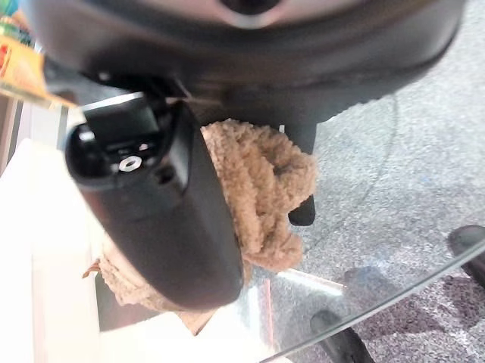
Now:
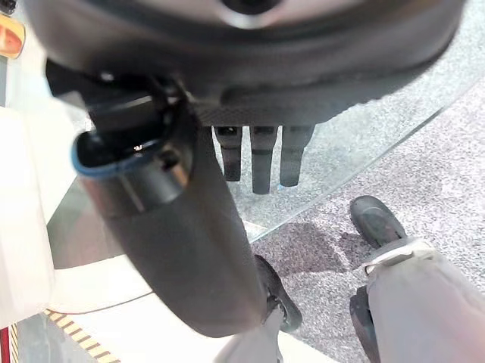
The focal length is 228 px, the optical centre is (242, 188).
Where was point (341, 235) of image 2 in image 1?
[443, 280]
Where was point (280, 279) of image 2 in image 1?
[363, 343]
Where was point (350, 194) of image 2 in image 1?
[447, 225]
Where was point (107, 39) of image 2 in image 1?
on the gripper
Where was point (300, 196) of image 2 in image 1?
[376, 231]
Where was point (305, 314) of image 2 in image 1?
out of view
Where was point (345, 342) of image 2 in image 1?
out of view
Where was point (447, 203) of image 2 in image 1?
out of view
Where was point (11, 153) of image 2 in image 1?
[65, 199]
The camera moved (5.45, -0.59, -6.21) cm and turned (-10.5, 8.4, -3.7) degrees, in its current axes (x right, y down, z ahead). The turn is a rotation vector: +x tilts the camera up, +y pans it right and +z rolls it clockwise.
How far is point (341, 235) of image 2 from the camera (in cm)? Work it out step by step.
In image 1: (443, 280)
Lens distortion: small
With the camera's turn undone = (443, 280) rotated by (10.5, -8.4, 3.7) degrees = (378, 237)
Shift in x = 378 - 341 = 37 px
Pixels from centre = 378 - 242 = 136 px
Depth = (focal length * move right - pixels from centre * move ahead) / shift = (228 * 5.45 - 136 * (-6.21)) / 37 = (1242.6 - (-844.56)) / 37 = 2087.16 / 37 = 56.4 cm
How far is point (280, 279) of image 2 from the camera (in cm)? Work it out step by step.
In image 1: (363, 343)
Lens distortion: small
With the camera's turn undone = (363, 343) rotated by (10.5, -8.4, 3.7) degrees = (307, 287)
Shift in x = 307 - 280 = 27 px
Pixels from centre = 307 - 242 = 65 px
Depth = (focal length * move right - pixels from centre * move ahead) / shift = (228 * 5.45 - 65 * (-6.21)) / 27 = (1242.6 - (-403.65)) / 27 = 1646.25 / 27 = 61.0 cm
